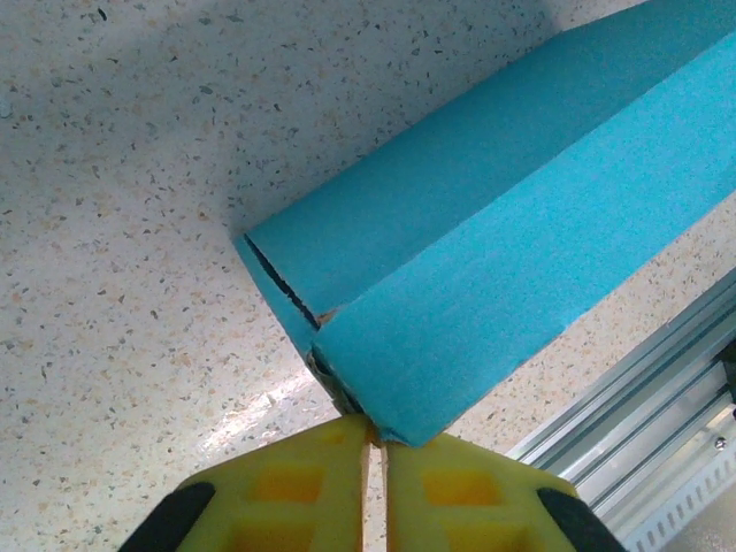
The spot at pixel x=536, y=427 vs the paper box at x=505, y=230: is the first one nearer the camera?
No.

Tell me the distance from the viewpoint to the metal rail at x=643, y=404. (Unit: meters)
Close to 0.313 m.

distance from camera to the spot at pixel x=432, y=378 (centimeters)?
Somewhere near 8.4 cm.

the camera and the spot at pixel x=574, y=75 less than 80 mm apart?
No.

